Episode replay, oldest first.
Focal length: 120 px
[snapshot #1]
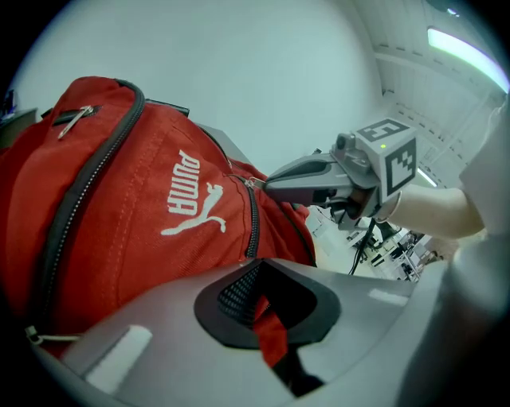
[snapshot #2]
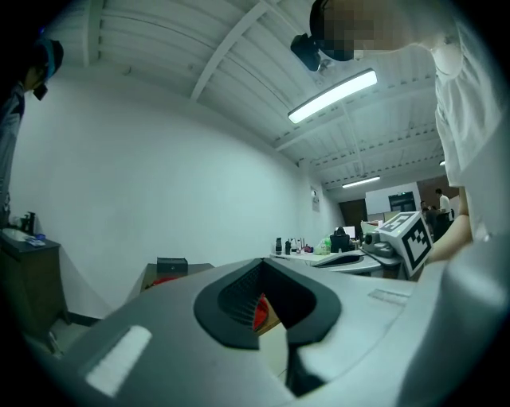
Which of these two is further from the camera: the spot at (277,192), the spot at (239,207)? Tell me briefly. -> The spot at (277,192).
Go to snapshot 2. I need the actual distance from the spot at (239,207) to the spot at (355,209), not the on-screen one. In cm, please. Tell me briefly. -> Around 542.8 cm, point to point.
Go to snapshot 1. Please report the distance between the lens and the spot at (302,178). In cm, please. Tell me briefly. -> That's 13.8 cm.
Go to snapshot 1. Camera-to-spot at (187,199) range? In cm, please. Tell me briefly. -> About 8.7 cm.
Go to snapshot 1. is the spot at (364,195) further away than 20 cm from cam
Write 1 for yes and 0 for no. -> 0
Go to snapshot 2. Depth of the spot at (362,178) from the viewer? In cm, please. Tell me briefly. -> I'd say 339.0 cm.
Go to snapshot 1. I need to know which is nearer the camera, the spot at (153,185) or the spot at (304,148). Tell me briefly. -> It's the spot at (153,185).
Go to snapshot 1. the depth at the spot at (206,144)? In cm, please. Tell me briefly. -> Roughly 14.0 cm from the viewpoint.
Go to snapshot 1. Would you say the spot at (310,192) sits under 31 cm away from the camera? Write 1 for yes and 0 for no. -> 1
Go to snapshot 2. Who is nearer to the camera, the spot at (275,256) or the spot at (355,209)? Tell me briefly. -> Closer: the spot at (275,256)
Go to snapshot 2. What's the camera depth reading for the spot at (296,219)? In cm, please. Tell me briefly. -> That's 253.5 cm.
